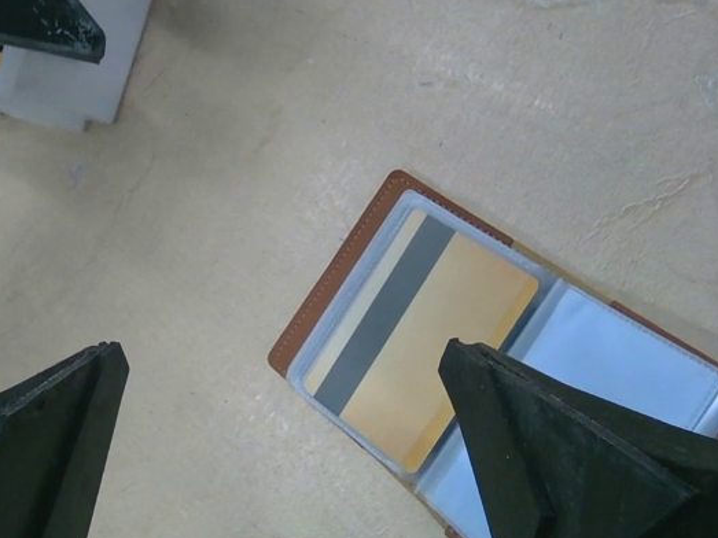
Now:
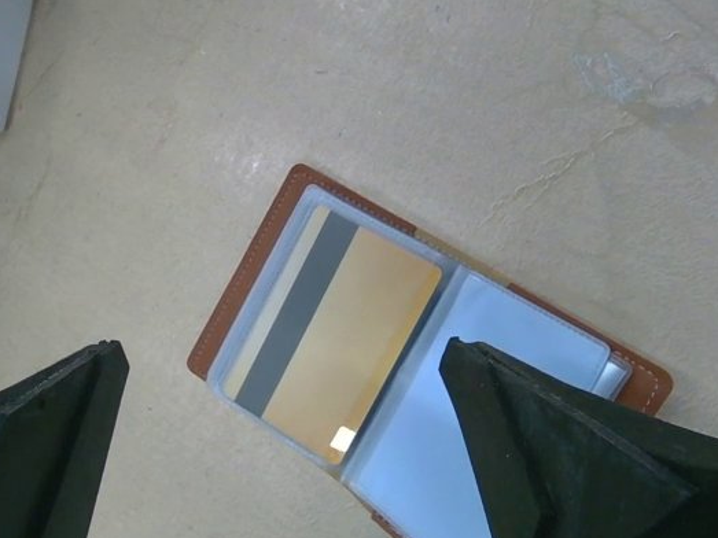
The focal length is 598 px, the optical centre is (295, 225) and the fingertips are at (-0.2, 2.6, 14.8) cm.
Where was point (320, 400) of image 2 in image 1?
[400, 405]
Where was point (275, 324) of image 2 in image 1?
[360, 325]
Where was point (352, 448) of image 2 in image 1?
[430, 458]
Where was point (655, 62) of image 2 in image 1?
out of view
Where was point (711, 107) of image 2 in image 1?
out of view
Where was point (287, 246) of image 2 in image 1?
[379, 248]
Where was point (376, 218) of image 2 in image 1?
[474, 226]
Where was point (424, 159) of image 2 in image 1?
[526, 173]
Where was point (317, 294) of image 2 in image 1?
[406, 298]
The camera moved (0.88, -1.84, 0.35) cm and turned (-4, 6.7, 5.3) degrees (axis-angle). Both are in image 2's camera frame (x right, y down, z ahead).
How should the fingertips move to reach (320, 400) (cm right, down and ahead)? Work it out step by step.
Same point in image 1: (400, 405)
Lens distortion: small
Corrected for the turn = (400, 405) rotated by (4, -6.7, -5.3) degrees = (342, 351)
Shift in y = 351 − 400 = -49 px
Pixels from centre = 351 − 225 = 126 px
Depth = (focal length × move down − pixels from centre × move ahead) / shift = (598 × (-1.84) − 126 × 0.35) / (-49) = (-1100.32 − 44.1) / (-49) = -1144.42 / (-49) = 23.4 cm
Right of the camera = (x − centre x) × depth / focal length = (320 − 295) × 23.4 / 598 = 1.0 cm
Down from the camera = (y − centre y) × depth / focal length = (400 − 225) × 23.4 / 598 = 6.8 cm
From the fingertips = (right, down, depth) − fingertips = (1.0, 6.8, 23.4) − (-0.2, 2.6, 14.8) = (1.2, 4.2, 8.6) cm
Between the fingers? no
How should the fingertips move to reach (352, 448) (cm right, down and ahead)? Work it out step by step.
Same point in image 1: (430, 458)
Lens distortion: small
Corrected for the turn = (430, 458) rotated by (4, -6.7, -5.3) degrees = (374, 397)
Shift in y = 397 − 448 = -51 px
Pixels from centre = 397 − 225 = 172 px
Depth = (focal length × move down − pixels from centre × move ahead) / shift = (598 × (-1.84) − 172 × 0.35) / (-51) = (-1100.32 − 60.2) / (-51) = -1160.52 / (-51) = 22.8 cm
Right of the camera = (x − centre x) × depth / focal length = (352 − 295) × 22.8 / 598 = 2.2 cm
Down from the camera = (y − centre y) × depth / focal length = (448 − 225) × 22.8 / 598 = 8.5 cm
From the fingertips = (right, down, depth) − fingertips = (2.2, 8.5, 22.8) − (-0.2, 2.6, 14.8) = (2.4, 5.9, 8.0) cm
Between the fingers? no
